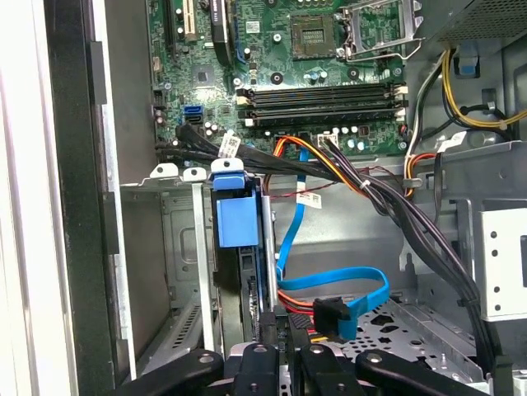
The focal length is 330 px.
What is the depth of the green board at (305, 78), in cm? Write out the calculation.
Real span ≈ 24.4 cm
Edge pixels: (153, 78), (403, 78)
Apparent span = 403 - 153 = 250 px
Depth = focal length × real span / apparent span = 330 × 24.4 / 250 = 32.2 cm
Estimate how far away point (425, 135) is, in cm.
32.7
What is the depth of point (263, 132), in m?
0.317
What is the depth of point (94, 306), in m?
0.161
